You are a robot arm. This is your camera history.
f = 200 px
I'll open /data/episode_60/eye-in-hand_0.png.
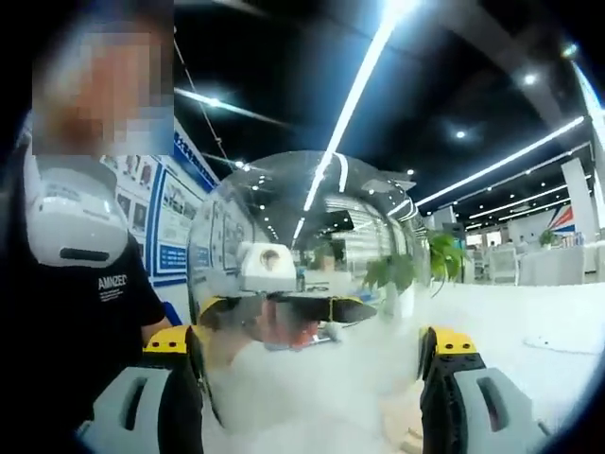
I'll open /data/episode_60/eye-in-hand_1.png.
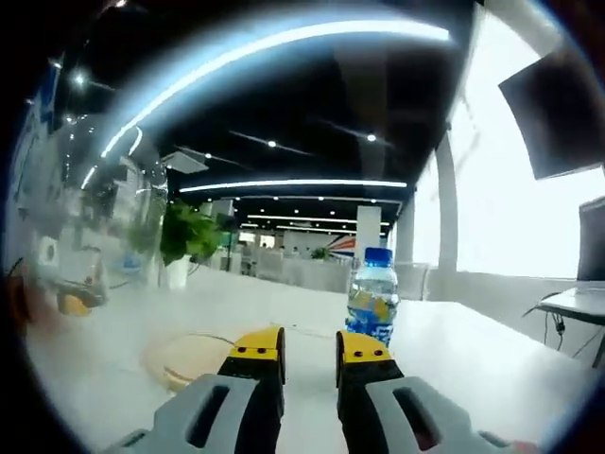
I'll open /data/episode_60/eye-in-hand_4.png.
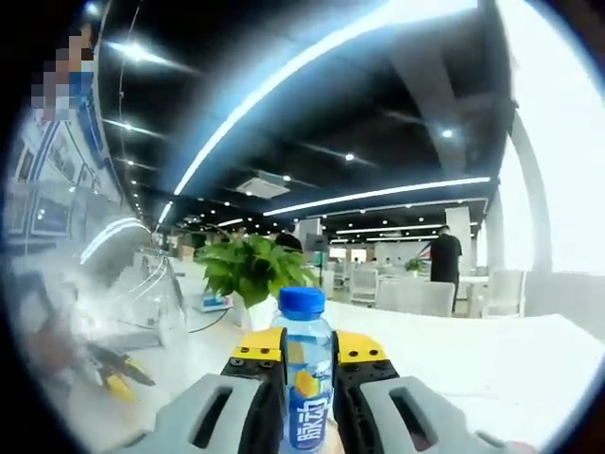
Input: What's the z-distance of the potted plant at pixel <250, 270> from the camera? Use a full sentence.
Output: The estimated depth of the potted plant at pixel <250, 270> from the camera is 54.7 centimetres.
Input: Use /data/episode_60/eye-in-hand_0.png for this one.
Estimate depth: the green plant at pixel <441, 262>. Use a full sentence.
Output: The range from the camera to the green plant at pixel <441, 262> is 48.5 centimetres.
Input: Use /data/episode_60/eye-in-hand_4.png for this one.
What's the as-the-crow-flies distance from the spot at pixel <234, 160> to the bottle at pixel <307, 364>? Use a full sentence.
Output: The 3D distance between the spot at pixel <234, 160> and the bottle at pixel <307, 364> comes to 385.8 centimetres.
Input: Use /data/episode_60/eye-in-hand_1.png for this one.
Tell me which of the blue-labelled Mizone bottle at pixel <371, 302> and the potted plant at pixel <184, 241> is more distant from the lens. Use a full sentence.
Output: In terms of distance to the camera, between the blue-labelled Mizone bottle at pixel <371, 302> and the potted plant at pixel <184, 241> the larger belongs to the potted plant.
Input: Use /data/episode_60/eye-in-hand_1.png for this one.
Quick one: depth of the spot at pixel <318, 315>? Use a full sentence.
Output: Looking through the camera, the spot at pixel <318, 315> is about 60.5 centimetres away.
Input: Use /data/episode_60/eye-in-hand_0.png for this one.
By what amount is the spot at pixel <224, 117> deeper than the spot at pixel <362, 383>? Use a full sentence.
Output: The additional distance from the camera to the spot at pixel <224, 117>, beyond the spot at pixel <362, 383>, is 223.2 centimetres.
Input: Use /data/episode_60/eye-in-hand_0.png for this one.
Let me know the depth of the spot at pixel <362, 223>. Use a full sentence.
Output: The photo places the spot at pixel <362, 223> at a depth of 8.4 centimetres.
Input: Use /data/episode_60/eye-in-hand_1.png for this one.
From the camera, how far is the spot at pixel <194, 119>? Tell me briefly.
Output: The depth of the spot at pixel <194, 119> is 244.8 centimetres.
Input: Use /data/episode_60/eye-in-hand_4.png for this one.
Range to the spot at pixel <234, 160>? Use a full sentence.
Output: In camera coordinates, the spot at pixel <234, 160> has a depth of 341.0 centimetres.
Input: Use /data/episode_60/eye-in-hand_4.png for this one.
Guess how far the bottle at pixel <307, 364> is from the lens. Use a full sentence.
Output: Measured from the camera, the bottle at pixel <307, 364> is 13.2 centimetres away.
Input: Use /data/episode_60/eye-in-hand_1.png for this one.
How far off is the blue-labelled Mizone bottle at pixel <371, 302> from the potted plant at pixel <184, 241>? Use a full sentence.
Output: As the crow flies, the potted plant at pixel <184, 241> to the blue-labelled Mizone bottle at pixel <371, 302> is 56.4 centimetres.
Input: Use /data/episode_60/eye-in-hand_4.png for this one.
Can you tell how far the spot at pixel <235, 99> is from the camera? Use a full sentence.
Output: The camera sees the spot at pixel <235, 99> at a depth of 198.4 centimetres.
